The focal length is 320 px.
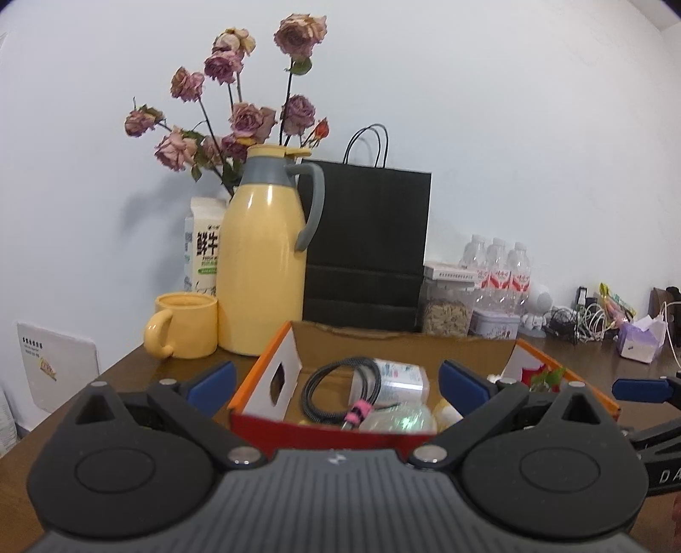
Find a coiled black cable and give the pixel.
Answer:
(368, 379)

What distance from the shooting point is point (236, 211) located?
0.434m

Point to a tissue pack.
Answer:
[641,340]

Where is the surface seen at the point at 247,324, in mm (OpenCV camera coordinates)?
(-130, 58, 443)

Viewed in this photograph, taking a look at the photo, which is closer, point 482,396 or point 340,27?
point 482,396

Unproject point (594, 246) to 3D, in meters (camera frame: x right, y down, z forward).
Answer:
(0.784, -0.117, 0.736)

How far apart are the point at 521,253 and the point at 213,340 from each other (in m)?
0.706

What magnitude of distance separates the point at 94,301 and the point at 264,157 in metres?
0.649

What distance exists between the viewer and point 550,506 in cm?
3.6

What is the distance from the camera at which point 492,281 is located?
68.2cm

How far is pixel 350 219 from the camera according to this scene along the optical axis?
588 millimetres

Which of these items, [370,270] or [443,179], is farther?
[443,179]

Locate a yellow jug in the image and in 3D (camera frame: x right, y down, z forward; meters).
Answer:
(262,263), at (-0.106, -0.029, 0.436)

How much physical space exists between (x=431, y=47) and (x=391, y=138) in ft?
1.003

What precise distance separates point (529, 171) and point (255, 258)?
28.53 inches

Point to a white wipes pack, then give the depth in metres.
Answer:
(402, 379), 0.325 metres

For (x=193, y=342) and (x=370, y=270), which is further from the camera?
(x=370, y=270)

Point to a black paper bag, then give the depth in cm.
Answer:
(366, 246), 59.4 cm

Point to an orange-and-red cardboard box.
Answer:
[294,362]

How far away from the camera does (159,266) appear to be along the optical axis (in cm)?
67.9

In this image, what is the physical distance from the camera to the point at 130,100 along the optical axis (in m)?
0.605

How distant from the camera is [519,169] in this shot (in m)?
0.694

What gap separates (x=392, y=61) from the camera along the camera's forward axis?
24.99 inches
